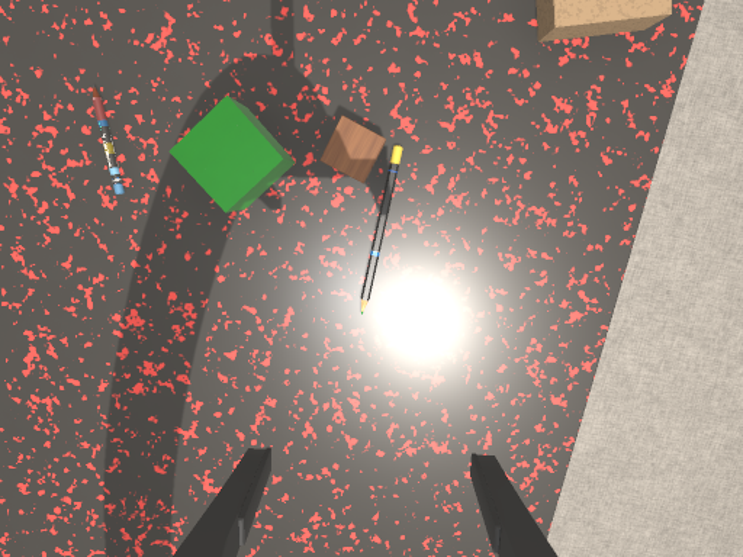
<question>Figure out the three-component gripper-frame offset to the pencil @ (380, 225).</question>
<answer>0.005 metres right, 0.058 metres up, 0.257 metres forward.</answer>
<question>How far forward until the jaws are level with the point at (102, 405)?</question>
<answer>Around 0.257 metres.</answer>
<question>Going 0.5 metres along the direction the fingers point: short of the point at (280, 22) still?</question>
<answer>No.</answer>
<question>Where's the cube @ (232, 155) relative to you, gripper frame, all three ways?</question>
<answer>0.102 metres left, 0.114 metres up, 0.207 metres forward.</answer>
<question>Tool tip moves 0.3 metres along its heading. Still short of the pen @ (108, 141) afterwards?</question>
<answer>No.</answer>
